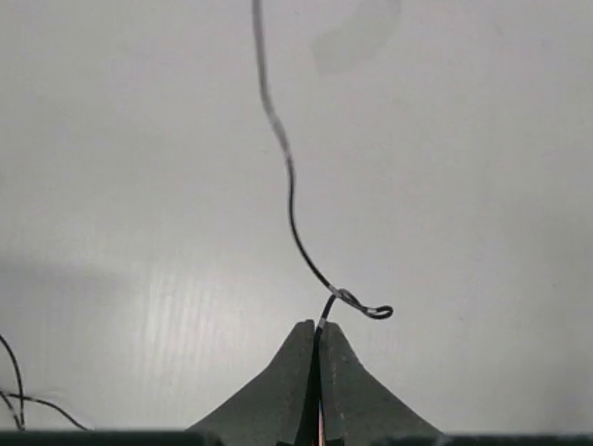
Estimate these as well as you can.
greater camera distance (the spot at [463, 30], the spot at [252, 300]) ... the spot at [463, 30]
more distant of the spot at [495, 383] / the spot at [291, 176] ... the spot at [495, 383]
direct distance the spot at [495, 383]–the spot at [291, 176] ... 21.1 cm
